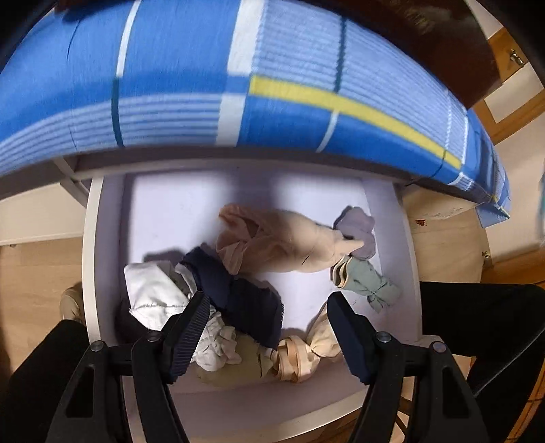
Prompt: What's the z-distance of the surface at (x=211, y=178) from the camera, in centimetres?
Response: approximately 29.6 centimetres

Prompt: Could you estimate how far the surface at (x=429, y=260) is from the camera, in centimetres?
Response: approximately 66.4 centimetres

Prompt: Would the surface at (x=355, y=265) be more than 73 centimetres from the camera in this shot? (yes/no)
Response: no

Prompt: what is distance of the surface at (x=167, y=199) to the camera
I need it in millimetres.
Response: approximately 273 millimetres

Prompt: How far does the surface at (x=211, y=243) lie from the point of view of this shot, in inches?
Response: approximately 11.0 inches

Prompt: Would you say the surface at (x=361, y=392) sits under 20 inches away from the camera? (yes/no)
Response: yes

